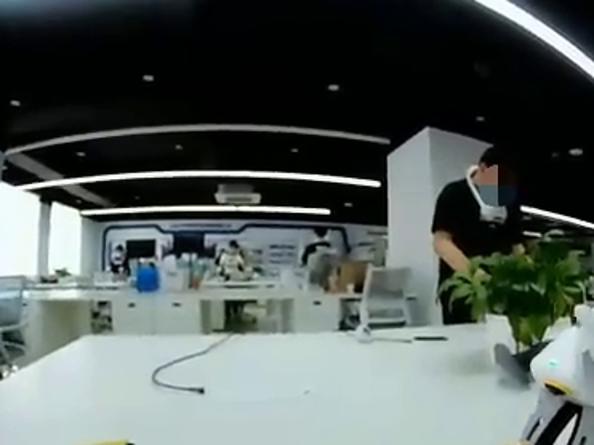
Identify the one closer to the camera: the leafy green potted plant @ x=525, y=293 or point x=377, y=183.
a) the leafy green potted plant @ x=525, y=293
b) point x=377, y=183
a
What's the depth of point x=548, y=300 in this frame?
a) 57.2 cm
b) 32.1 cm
a
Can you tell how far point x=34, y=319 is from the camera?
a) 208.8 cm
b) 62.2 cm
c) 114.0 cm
a
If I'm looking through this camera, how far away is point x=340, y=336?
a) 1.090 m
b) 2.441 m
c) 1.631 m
a
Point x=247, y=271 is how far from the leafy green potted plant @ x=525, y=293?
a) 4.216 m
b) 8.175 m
a
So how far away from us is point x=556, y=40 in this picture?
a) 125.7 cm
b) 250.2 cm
a
